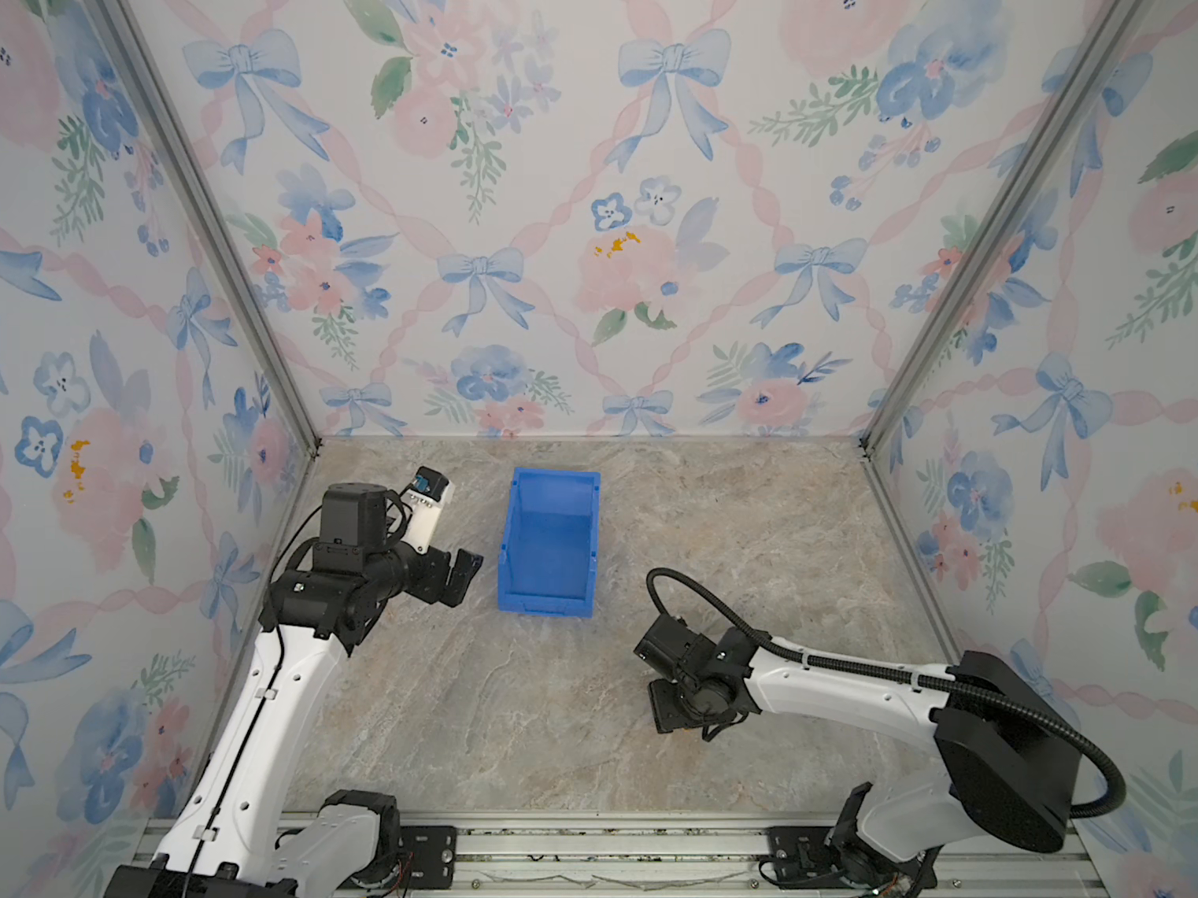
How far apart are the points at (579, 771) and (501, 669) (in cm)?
19.1
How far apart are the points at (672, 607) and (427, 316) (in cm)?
66.3
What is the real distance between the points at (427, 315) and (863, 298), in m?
0.757
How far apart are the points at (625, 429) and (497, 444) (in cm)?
27.3
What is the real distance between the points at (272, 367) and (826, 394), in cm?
106.3
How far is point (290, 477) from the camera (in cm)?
120.4
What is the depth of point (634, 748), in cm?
84.5
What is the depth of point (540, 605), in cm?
94.0
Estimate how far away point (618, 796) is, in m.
0.805
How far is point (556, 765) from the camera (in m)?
0.833
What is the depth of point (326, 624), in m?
0.494
